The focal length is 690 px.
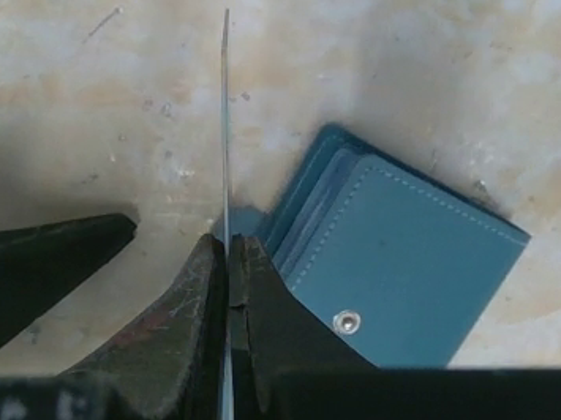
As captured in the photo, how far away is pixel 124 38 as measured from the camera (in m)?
0.232

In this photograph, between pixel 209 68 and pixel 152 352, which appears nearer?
pixel 152 352

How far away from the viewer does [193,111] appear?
23.9cm

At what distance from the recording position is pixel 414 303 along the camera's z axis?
0.746ft

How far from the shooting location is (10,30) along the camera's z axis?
23.2cm

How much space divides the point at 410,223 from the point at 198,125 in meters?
0.081

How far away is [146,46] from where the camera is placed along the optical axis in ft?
0.764

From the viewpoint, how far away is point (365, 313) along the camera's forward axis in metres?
0.223

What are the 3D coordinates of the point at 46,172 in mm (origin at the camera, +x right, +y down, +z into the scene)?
(-85, -14, 245)

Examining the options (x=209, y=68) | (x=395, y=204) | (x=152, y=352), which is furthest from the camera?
(x=209, y=68)

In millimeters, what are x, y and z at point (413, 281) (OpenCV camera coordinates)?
(42, 23, 224)

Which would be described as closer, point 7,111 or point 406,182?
point 406,182

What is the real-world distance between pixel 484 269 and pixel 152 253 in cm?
11.6

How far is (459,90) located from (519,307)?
0.083 m

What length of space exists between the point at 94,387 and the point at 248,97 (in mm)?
209

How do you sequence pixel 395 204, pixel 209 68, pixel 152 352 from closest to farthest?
pixel 152 352 < pixel 395 204 < pixel 209 68

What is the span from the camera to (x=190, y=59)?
23.4 cm

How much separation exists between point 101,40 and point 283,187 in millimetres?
82

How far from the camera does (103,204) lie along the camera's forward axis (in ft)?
0.813

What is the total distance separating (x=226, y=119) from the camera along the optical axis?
0.786 ft

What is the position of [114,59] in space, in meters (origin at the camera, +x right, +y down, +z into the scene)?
(-0.058, -0.053, 0.234)

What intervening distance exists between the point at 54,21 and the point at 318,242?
11.9 cm
